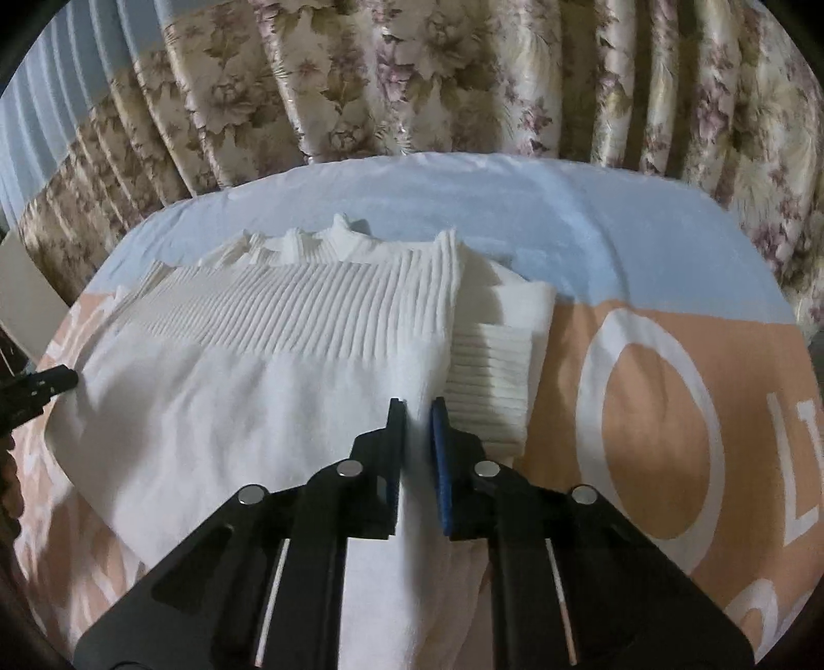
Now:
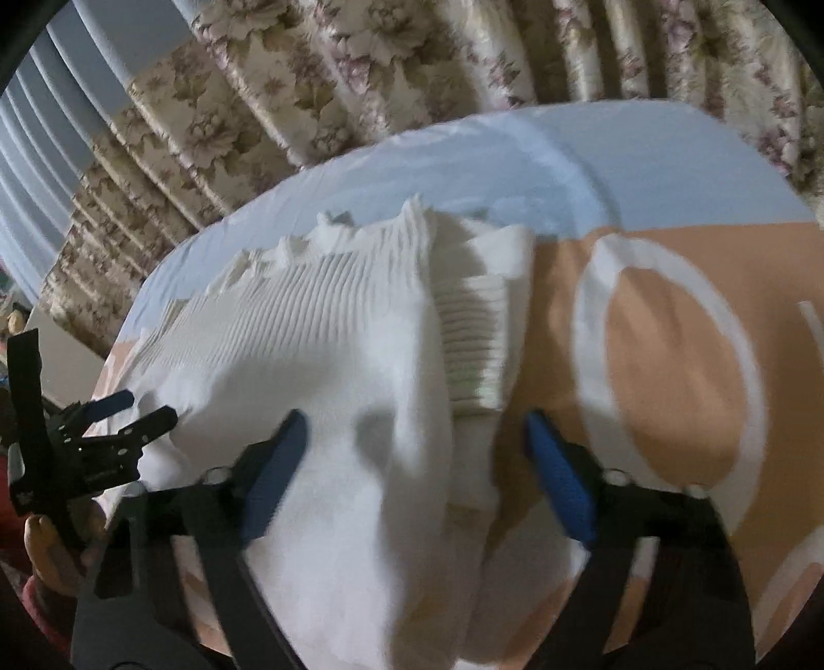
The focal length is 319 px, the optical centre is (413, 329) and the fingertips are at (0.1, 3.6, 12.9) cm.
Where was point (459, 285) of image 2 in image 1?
[481, 330]
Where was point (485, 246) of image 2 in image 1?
[509, 296]
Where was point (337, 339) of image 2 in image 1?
[348, 355]
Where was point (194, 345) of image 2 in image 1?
[180, 318]
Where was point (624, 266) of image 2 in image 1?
[630, 341]
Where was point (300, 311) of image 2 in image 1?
[310, 313]
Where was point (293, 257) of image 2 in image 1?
[303, 254]
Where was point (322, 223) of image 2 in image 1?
[338, 226]
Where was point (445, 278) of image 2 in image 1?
[469, 320]
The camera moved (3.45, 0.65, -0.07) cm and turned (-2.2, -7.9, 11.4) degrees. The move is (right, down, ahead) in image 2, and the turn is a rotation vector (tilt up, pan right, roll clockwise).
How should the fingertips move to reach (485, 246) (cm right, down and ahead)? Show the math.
Same point in image 1: (509, 296)
Lens distortion: small
Without the rotation = (509, 296) rotated by (2.2, 7.9, -11.4) degrees = (549, 258)
Parallax in x = 549 - 485 = 64 px
Pixels from centre = 549 - 413 = 136 px
Depth = (focal length * move right - pixels from centre * move ahead) / parallax = (319 * 3.45 - 136 * (-0.07)) / 64 = (1100.55 - (-9.52)) / 64 = 1110.07 / 64 = 17.3 cm
Right of the camera ≈ 4.1 cm
Down from the camera ≈ -4.7 cm
Offset = (right, down, depth) - fingertips = (4.1, -4.7, 17.3) - (0.1, 3.6, 12.9) = (4.0, -8.3, 4.4) cm
Between the fingers? no
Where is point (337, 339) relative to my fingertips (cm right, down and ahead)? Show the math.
Same point in image 1: (348, 355)
Lens distortion: small
Without the rotation = (348, 355) rotated by (2.2, 7.9, -11.4) degrees = (398, 350)
Parallax in x = 398 - 337 = 61 px
Pixels from centre = 398 - 413 = -15 px
Depth = (focal length * move right - pixels from centre * move ahead) / parallax = (319 * 3.45 - (-15) * (-0.07)) / 61 = (1100.55 - 1.05) / 61 = 1099.5 / 61 = 18.0 cm
Right of the camera = (x - centre x) * depth / focal length = (337 - 413) * 18.0 / 319 = -4.3 cm
Down from the camera = (y - centre y) * depth / focal length = (339 - 329) * 18.0 / 319 = 0.6 cm
Offset = (right, down, depth) - fingertips = (-4.3, 0.6, 18.0) - (0.1, 3.6, 12.9) = (-4.4, -3.0, 5.1) cm
Between the fingers? no
